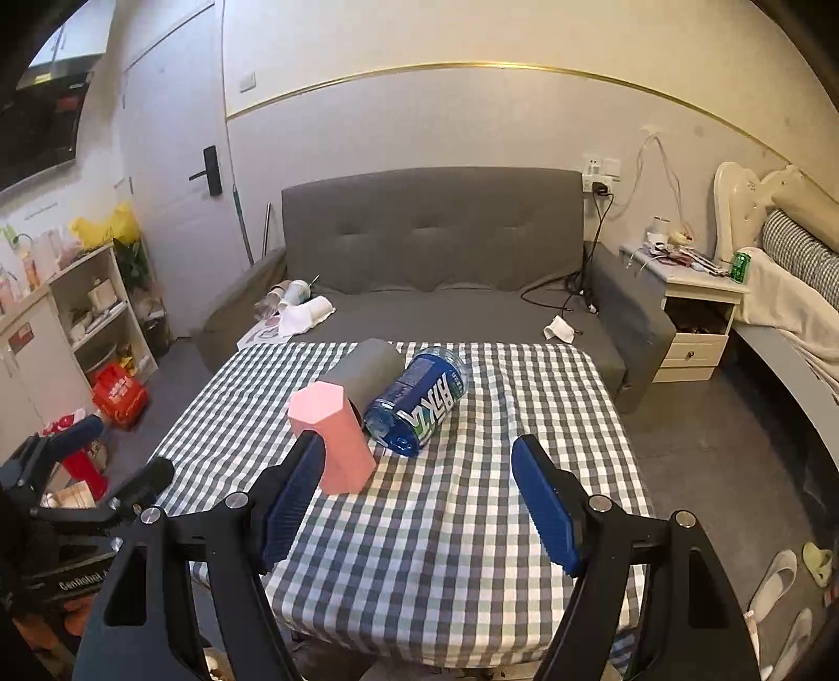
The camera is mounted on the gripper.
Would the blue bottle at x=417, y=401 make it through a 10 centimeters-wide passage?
Yes
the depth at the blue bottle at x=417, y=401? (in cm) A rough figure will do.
29 centimeters
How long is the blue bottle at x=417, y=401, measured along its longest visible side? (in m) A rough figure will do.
0.12 meters
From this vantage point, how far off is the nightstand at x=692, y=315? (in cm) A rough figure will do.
97 centimeters
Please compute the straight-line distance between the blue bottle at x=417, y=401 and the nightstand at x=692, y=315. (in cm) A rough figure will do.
132 centimeters
